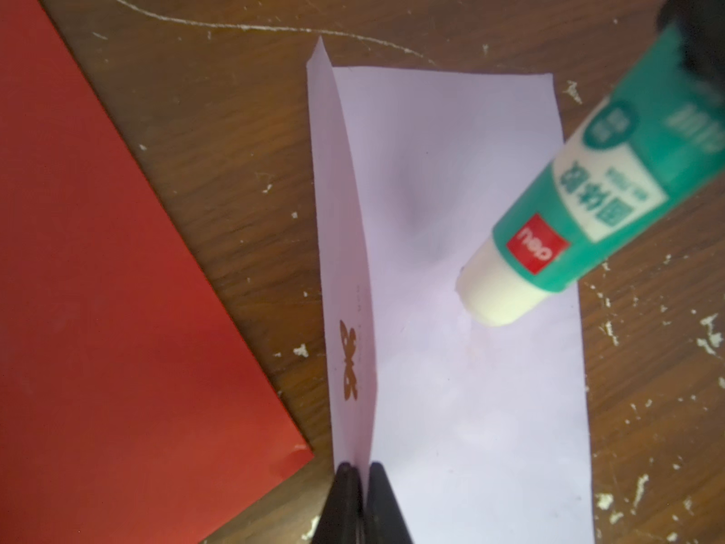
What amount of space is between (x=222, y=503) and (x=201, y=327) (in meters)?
0.061

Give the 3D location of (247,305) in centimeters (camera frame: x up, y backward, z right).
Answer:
(-1.3, -11.7, -4.4)

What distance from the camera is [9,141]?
10.7cm

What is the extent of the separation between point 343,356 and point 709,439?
0.181 m

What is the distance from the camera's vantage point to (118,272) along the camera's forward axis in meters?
0.109

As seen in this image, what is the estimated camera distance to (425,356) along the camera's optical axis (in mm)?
125

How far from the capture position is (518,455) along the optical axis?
0.127m

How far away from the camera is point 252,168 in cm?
12.3

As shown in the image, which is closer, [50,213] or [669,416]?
[50,213]

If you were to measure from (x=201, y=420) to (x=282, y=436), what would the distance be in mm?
30

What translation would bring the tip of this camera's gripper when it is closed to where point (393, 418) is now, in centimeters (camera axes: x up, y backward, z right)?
(0.2, -2.9, 1.4)

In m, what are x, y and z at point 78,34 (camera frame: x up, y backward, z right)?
(0.081, -0.117, -0.105)

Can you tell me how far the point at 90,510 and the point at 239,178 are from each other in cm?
12.3

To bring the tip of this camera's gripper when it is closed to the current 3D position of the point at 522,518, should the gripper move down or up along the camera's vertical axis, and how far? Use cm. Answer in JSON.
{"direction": "down", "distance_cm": 4.1}

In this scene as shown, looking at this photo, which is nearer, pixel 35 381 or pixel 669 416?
pixel 35 381

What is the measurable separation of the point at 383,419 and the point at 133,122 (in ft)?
0.470

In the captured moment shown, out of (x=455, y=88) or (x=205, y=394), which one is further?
(x=455, y=88)

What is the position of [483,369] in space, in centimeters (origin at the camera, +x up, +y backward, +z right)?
(-3.9, -12.8, 5.1)

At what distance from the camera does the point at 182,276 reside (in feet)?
0.370

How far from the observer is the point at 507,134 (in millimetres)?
140

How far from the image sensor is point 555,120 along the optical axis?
14.5 cm

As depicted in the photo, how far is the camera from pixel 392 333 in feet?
0.405

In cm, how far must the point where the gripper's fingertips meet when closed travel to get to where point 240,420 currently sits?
4.8

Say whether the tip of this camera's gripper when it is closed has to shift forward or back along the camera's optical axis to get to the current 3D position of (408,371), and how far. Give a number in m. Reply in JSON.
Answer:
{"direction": "forward", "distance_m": 0.032}

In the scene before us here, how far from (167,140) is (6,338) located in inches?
3.33
